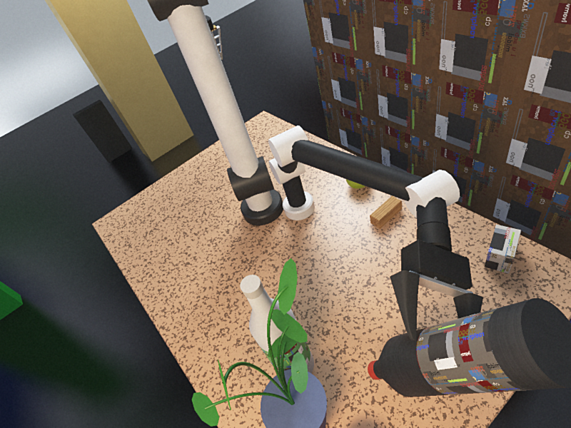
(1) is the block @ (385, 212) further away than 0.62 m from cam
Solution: yes
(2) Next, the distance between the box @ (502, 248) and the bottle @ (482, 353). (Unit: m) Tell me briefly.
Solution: Somewhere around 0.414 m.
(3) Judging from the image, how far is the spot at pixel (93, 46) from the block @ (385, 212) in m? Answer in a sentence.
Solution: I get 2.247 m.
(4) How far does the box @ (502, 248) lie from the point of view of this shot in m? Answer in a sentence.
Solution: The camera is 0.748 m from the box @ (502, 248).
